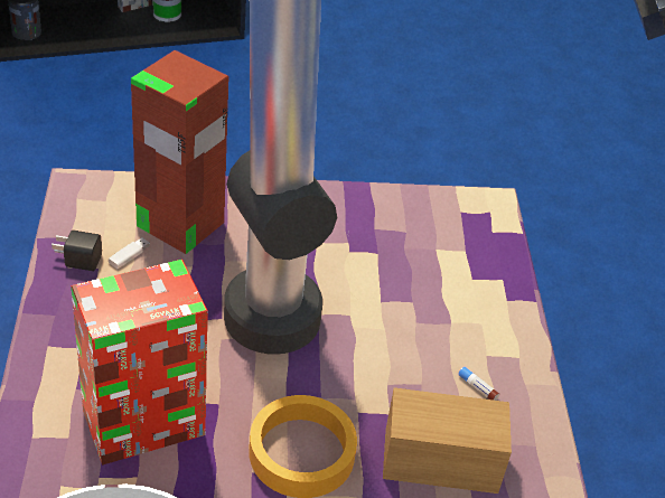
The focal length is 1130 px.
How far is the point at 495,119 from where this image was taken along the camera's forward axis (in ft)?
9.242

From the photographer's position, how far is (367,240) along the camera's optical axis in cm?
124.0

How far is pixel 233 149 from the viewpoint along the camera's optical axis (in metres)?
2.640

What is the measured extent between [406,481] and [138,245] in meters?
0.387

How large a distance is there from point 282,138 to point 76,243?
1.030 feet

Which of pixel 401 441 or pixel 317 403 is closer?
pixel 401 441

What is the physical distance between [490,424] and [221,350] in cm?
27.6

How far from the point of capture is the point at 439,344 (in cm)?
113.7

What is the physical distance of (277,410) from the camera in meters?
1.028

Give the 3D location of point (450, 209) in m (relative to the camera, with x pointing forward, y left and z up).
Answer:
(1.289, -0.134, 0.044)

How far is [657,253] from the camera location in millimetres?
2503

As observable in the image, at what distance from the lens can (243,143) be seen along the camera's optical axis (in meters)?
2.659

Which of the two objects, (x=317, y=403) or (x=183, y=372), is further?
(x=317, y=403)

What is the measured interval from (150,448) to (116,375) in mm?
113

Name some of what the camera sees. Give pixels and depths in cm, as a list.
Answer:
- block (447, 440): 97.4 cm
- box (179, 149): 110.6 cm
- USB stick (129, 253): 118.1 cm

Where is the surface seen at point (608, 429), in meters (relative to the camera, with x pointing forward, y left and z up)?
(2.131, -0.513, -0.335)

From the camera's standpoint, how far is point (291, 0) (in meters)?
0.852
